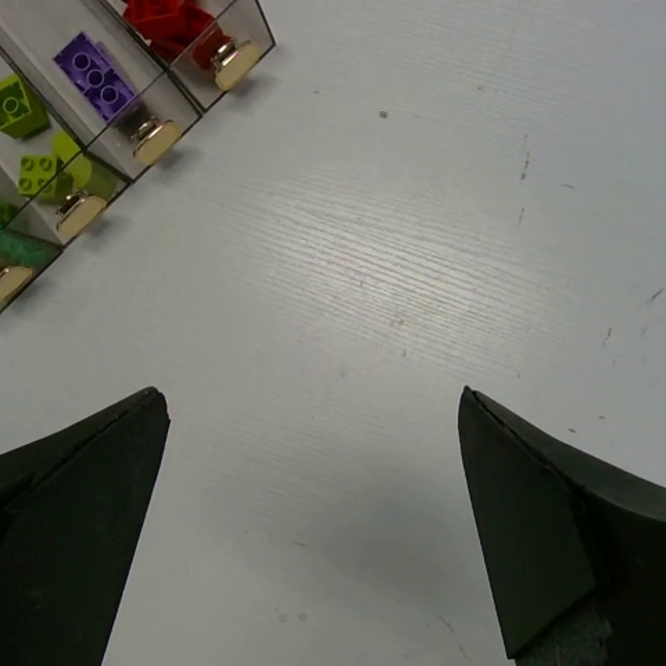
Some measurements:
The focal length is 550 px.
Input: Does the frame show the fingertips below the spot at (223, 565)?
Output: Nope
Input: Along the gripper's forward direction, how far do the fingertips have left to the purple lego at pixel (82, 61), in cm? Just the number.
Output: 33.5
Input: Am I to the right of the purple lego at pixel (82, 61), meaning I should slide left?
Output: Yep
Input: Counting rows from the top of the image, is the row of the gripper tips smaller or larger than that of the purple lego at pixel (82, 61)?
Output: Larger
